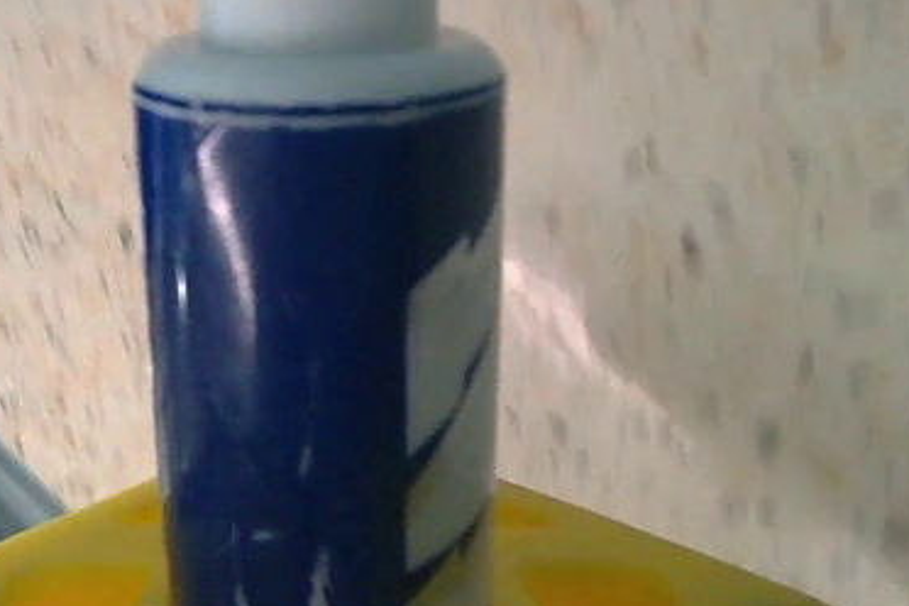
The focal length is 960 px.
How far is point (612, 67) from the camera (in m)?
0.113
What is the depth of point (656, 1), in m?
0.109
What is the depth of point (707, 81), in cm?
10.7
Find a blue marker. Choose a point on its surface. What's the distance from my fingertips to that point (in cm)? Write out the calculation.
Where the fingertips would meet: pixel (335, 516), depth: about 9.3 cm
Blue marker: pixel (321, 133), depth: about 4.6 cm
Forward = object depth - fingertip depth = 4.6 - 9.3 = -4.7 cm
Right of the fingertips: about -0.1 cm
Down from the fingertips: about -3.6 cm
Straight-line distance = sqrt(forward^2 + right^2 + down^2) = sqrt((-4.7)^2 + (-0.1)^2 + (-3.6)^2) = 5.9 cm
